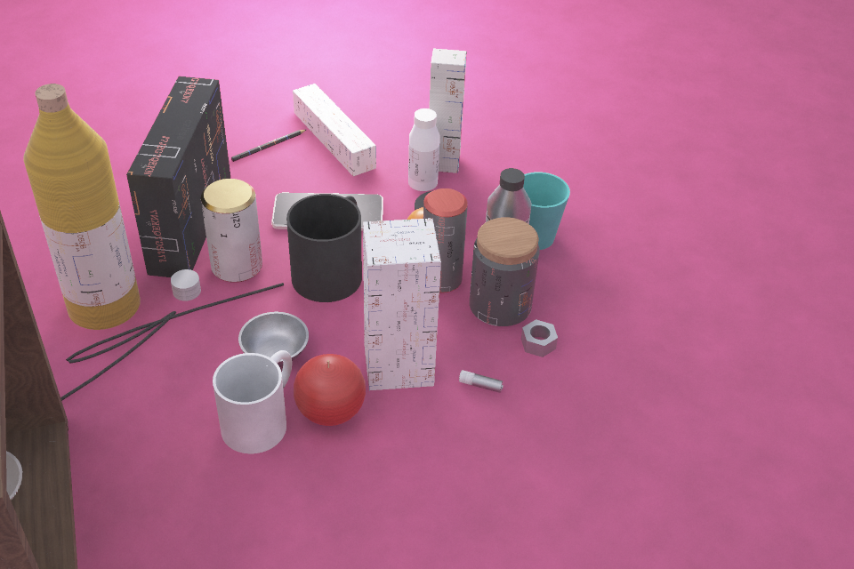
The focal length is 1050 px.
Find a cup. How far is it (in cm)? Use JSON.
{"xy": [546, 196], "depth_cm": 140.7}
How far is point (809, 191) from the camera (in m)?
1.515
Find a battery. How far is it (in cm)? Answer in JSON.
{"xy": [480, 381], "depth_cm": 121.5}
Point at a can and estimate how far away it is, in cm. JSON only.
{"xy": [232, 229], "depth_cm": 127.5}
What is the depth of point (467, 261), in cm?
138.3
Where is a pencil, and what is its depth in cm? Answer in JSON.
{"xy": [267, 145], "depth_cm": 154.4}
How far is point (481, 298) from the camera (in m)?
1.272
